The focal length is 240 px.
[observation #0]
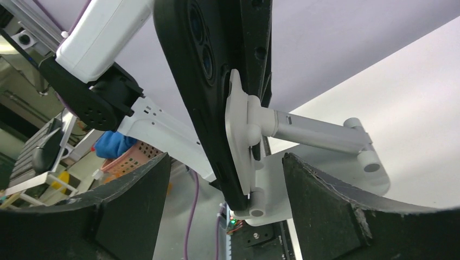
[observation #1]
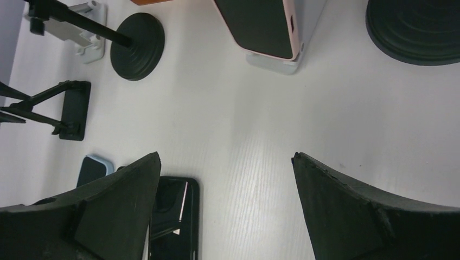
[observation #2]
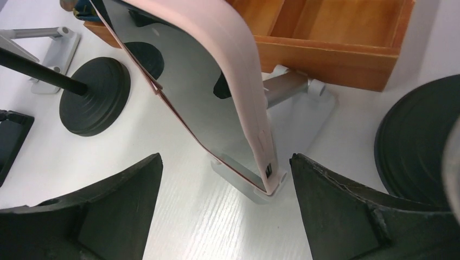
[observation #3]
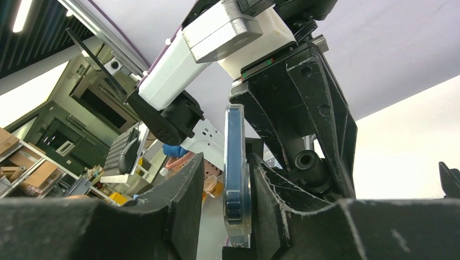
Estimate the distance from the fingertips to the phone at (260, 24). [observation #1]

0.133 m.

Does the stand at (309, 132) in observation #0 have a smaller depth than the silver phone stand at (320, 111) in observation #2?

Yes.

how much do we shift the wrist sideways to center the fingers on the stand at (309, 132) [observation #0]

Right 0.054 m.

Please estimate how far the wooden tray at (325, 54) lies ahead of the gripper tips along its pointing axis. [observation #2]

0.068 m.

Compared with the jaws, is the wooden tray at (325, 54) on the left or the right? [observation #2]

Right.

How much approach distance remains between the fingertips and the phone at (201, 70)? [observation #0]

0.009 m.

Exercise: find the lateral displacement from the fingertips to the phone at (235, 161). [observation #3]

Right 0.005 m.

